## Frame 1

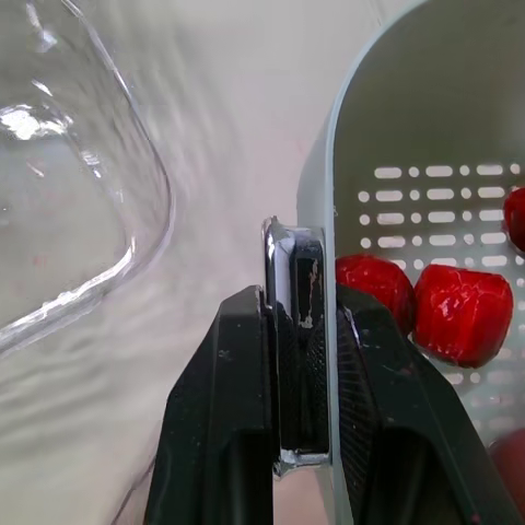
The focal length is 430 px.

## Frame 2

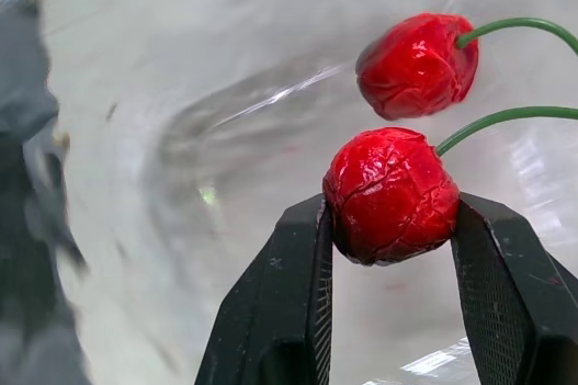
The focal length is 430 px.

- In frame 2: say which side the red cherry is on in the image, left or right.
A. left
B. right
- B
